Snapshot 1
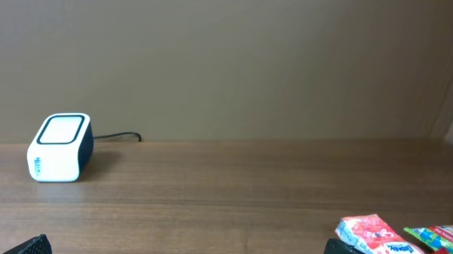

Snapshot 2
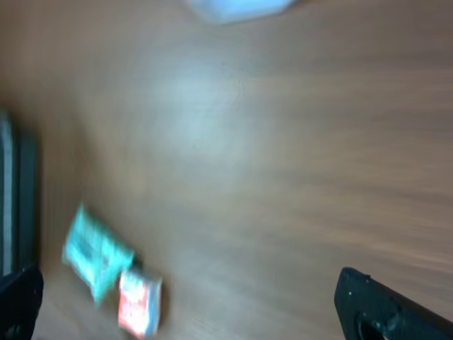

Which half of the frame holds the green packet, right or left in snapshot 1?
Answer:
right
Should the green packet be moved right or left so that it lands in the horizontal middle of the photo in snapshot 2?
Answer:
right
